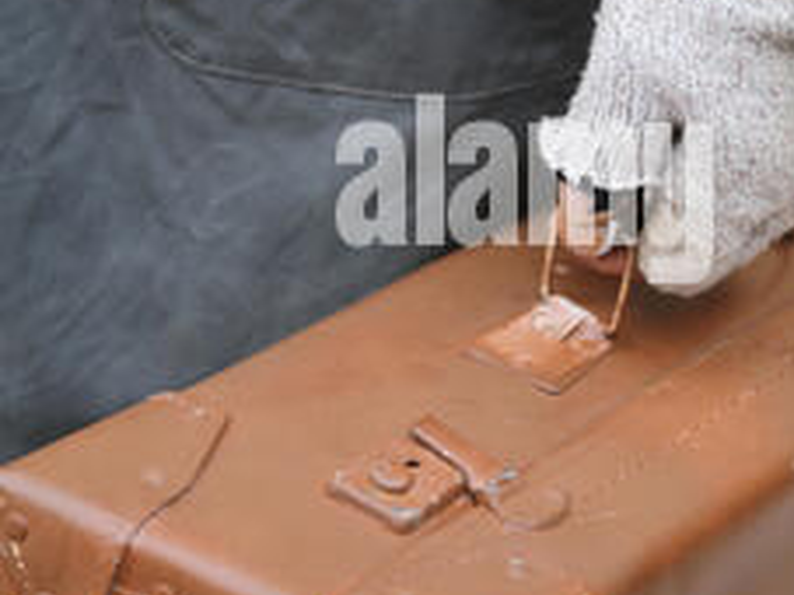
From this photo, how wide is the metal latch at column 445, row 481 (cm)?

3.0 cm or so.

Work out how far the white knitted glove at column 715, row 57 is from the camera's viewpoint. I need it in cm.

About 91.8 cm from the camera.

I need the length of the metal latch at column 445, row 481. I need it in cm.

close to 6.4 cm

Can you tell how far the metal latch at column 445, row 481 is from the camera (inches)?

Close to 35.3 in.

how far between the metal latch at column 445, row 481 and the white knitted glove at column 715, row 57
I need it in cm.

It comes to 14.4 cm.

